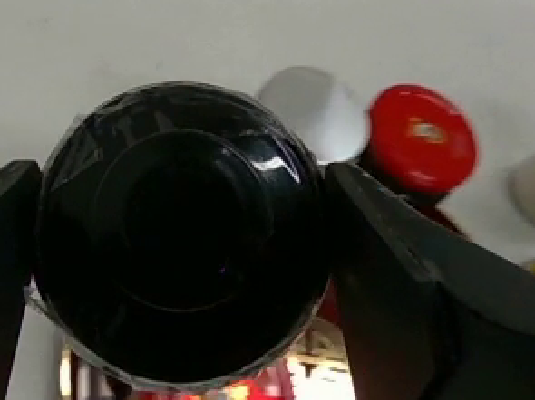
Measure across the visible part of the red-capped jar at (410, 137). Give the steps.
Real size ≈ 6.2 cm
Edges: (371, 108), (465, 179)
Size in the image = √((465 - 371)² + (179 - 108)²) = 118 px
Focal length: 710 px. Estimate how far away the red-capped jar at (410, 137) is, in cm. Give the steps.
Depth = focal length × real size / size in the image = 710 × 6.2 / 118 = 37.3 cm
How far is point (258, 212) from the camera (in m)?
0.13
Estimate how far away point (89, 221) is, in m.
0.13
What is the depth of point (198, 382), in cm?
12.5
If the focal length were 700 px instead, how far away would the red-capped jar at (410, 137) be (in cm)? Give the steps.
Depth = focal length × real size / size in the image = 700 × 6.2 / 118 = 36.8 cm
